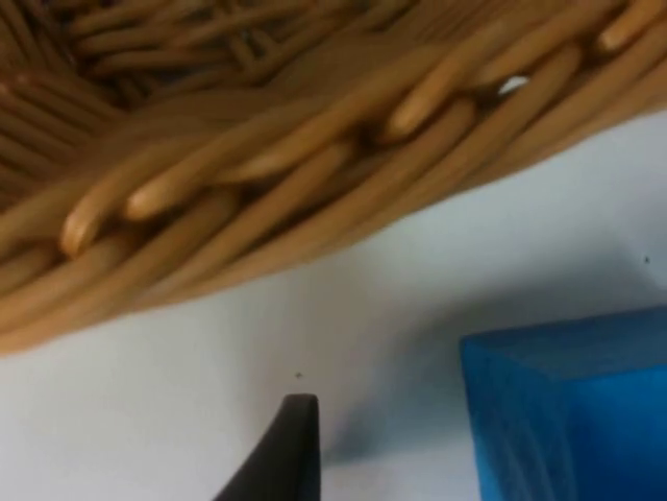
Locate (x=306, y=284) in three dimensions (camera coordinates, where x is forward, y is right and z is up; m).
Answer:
(0.128, -0.006, -0.004)

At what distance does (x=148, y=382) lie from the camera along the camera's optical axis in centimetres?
12.6

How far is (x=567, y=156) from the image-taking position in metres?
0.133

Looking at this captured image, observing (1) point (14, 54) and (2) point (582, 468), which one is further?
(1) point (14, 54)

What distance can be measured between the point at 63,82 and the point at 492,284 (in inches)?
3.44

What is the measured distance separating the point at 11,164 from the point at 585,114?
0.069 metres

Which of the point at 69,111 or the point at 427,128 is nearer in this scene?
the point at 427,128

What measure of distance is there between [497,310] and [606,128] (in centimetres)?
6.5

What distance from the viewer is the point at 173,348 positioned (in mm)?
126

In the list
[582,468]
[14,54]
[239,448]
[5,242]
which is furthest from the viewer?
[239,448]

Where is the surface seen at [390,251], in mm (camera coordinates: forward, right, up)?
(130, 11, 2)

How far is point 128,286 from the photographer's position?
64mm

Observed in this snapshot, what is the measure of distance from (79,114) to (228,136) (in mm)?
47

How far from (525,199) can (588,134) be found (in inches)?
2.46

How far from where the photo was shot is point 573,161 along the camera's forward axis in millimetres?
133

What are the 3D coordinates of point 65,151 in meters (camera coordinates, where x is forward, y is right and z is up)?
(0.087, -0.037, 0.015)

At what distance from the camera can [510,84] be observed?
0.223 ft

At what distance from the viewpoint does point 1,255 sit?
62 millimetres

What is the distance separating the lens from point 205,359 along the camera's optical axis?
12.7 cm

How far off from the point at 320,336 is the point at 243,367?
17mm

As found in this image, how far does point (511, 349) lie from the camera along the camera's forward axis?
0.110 meters

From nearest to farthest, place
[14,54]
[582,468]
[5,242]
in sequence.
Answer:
[5,242] < [582,468] < [14,54]

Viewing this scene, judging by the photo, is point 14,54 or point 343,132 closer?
point 343,132
